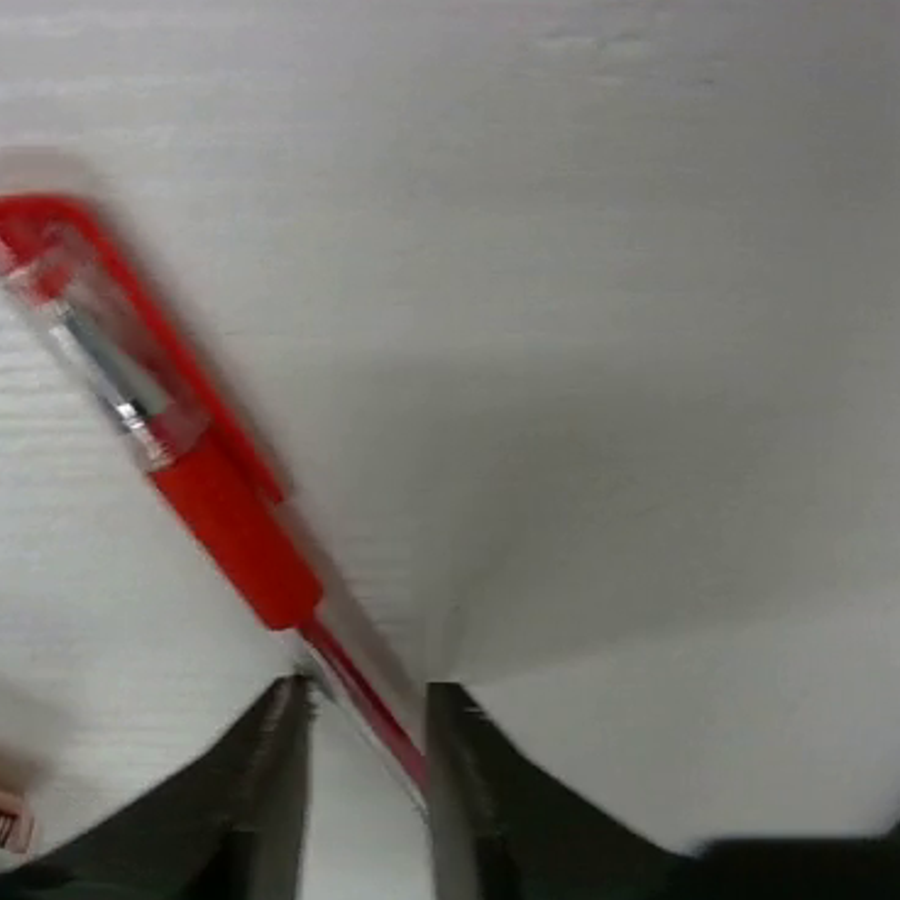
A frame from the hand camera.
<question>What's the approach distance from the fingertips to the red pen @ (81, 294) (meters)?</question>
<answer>0.014 meters</answer>
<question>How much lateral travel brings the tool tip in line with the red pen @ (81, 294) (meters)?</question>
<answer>left 0.033 meters</answer>
